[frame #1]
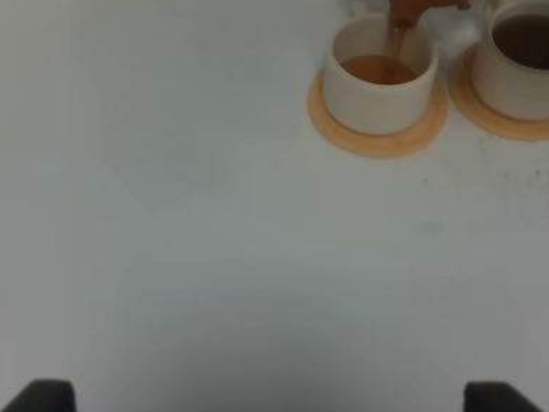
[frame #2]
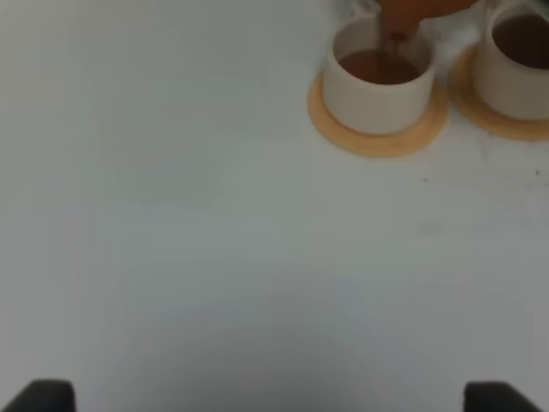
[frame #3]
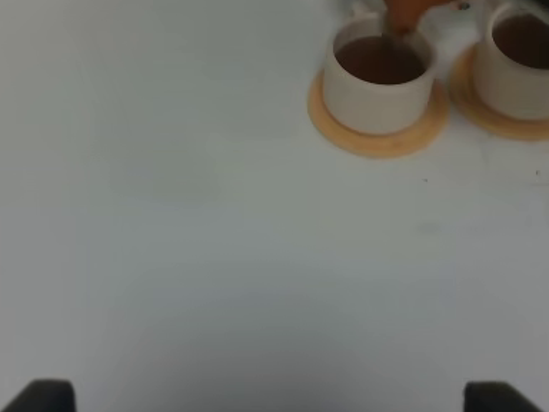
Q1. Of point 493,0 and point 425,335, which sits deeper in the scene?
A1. Point 493,0.

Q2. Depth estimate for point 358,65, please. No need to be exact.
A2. 45 cm.

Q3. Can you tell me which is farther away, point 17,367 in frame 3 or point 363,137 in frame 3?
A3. Point 363,137 in frame 3.

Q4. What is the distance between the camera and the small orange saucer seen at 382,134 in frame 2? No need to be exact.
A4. 44 cm.

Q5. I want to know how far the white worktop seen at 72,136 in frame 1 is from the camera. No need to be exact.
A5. 44 cm.

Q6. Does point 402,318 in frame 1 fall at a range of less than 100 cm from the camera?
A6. Yes.

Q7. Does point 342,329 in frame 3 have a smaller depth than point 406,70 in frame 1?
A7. Yes.

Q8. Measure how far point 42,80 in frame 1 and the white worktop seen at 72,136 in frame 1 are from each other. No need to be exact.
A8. 4 cm.

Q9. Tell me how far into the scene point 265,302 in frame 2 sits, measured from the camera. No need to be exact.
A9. 39 cm.

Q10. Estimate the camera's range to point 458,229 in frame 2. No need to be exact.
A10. 42 cm.

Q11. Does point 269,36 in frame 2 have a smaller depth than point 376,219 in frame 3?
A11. No.

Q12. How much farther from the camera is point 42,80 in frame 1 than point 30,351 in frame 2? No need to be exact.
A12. 9 cm.

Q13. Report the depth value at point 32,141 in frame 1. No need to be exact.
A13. 44 cm.

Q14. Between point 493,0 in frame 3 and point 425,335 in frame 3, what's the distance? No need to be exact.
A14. 19 cm.

